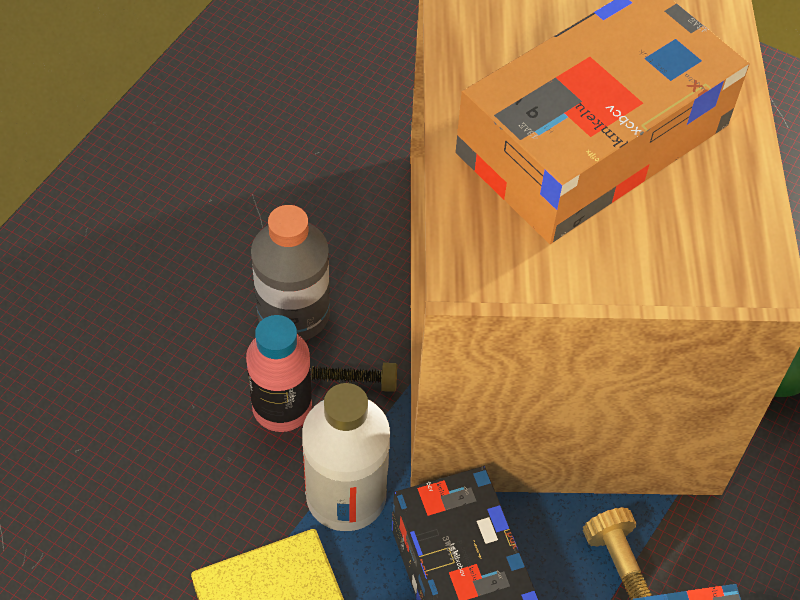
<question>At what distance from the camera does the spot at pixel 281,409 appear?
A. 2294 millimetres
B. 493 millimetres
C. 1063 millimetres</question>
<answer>C</answer>
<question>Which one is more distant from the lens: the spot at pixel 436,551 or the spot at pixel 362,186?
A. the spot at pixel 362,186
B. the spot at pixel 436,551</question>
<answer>A</answer>
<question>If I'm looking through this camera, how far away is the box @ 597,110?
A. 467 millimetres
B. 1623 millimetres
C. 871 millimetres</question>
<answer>C</answer>
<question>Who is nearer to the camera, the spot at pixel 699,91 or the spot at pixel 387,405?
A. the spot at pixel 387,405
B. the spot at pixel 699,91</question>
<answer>B</answer>
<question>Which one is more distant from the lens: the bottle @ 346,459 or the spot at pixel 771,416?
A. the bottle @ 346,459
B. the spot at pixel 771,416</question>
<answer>B</answer>
